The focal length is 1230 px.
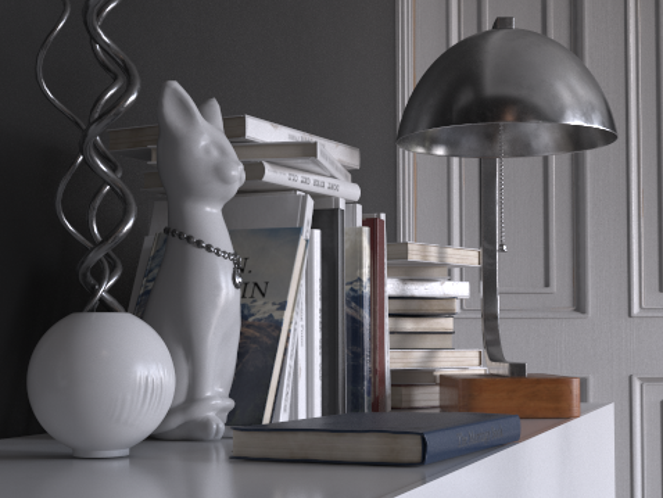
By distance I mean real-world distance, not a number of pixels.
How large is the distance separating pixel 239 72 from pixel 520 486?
122 centimetres

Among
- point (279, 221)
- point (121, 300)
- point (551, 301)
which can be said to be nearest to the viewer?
point (279, 221)

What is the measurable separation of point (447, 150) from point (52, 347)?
3.33 ft

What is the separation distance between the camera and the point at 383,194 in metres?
3.17

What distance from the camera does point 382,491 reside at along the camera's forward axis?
2.82 feet

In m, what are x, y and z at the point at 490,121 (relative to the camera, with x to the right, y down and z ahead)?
(0.22, -0.17, 1.69)

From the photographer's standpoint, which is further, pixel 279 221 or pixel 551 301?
pixel 551 301

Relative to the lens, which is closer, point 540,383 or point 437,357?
point 540,383

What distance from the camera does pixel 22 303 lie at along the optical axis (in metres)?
1.58

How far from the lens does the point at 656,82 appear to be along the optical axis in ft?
11.3

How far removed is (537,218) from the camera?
3430 mm

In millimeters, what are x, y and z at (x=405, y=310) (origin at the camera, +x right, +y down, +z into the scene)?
(124, 102, 2053)

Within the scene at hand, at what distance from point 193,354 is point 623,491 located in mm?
2292

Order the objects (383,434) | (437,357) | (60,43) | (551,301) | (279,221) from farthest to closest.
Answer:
(551,301)
(437,357)
(60,43)
(279,221)
(383,434)

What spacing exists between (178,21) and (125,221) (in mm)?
994

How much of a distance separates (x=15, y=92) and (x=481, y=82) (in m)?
0.63

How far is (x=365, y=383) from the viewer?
1.69m

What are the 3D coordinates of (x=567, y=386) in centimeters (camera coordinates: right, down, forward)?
(33, 19, 171)

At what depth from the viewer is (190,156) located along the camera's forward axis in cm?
134

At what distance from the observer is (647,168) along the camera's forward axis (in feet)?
11.2

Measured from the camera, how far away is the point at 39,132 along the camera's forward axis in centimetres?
163

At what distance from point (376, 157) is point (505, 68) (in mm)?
1407

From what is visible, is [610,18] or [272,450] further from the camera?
[610,18]
